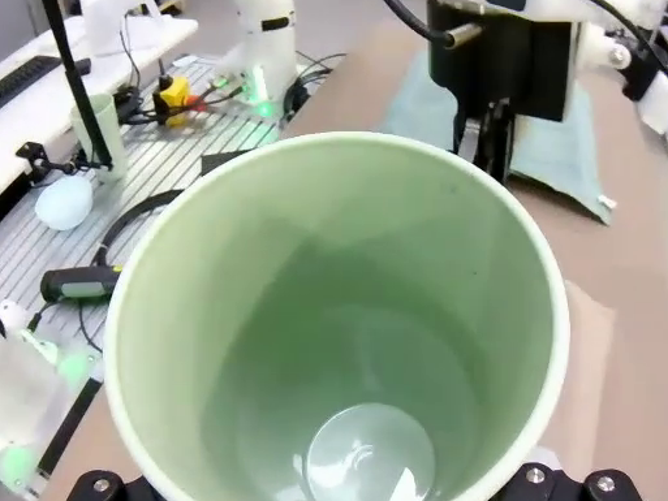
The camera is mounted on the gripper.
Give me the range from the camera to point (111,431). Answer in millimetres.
396 mm
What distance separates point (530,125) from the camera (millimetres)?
721 mm
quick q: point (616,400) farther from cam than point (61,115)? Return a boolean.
false
